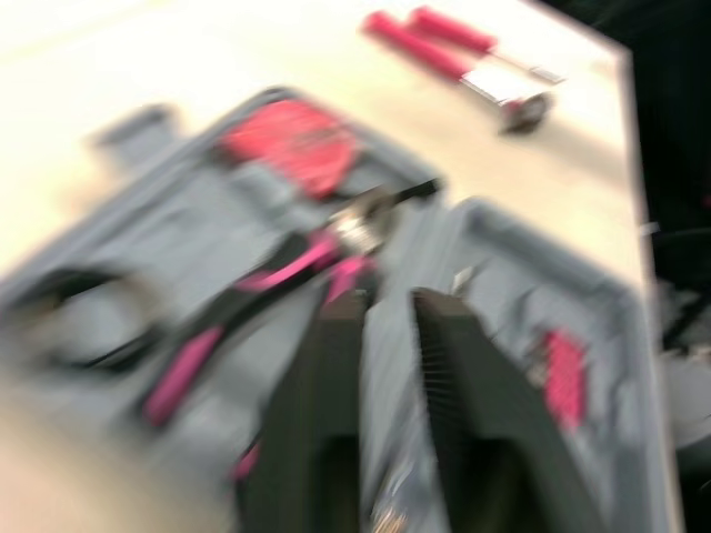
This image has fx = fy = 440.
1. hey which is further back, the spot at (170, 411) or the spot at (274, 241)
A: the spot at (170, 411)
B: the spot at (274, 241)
B: the spot at (274, 241)
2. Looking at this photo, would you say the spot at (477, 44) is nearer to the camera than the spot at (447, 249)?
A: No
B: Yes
A: No
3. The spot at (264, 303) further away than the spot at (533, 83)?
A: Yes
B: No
B: No
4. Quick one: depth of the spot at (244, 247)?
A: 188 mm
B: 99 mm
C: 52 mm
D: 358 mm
A: 188 mm
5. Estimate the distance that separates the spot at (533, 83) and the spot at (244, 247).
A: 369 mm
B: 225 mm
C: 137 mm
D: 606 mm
A: 369 mm
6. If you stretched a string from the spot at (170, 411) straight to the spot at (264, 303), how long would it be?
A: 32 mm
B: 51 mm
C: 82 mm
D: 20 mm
B: 51 mm
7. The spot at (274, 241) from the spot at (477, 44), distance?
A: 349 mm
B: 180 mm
A: 349 mm
